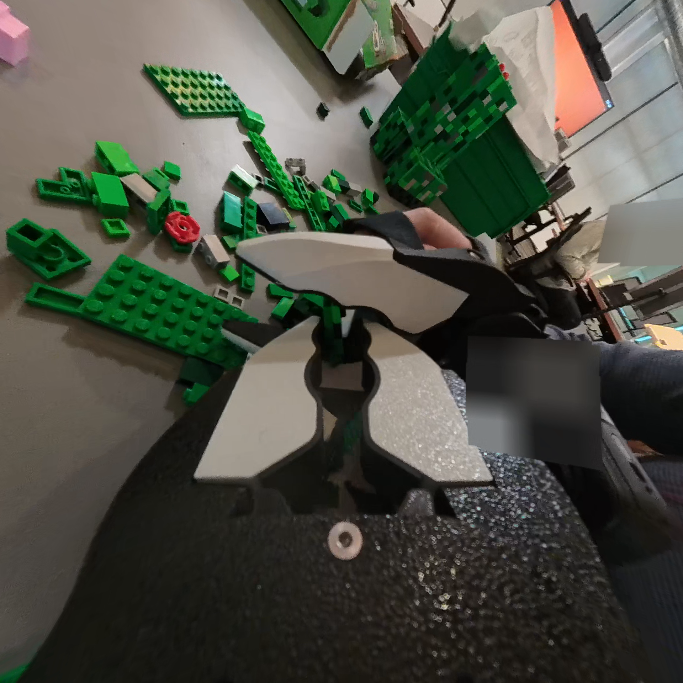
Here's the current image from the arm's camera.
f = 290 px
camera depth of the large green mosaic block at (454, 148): 0.352 m
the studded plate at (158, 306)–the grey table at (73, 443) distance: 0.058 m
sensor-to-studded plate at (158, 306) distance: 0.125 m
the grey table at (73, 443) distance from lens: 0.096 m
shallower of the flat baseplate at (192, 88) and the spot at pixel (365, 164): The flat baseplate at (192, 88)
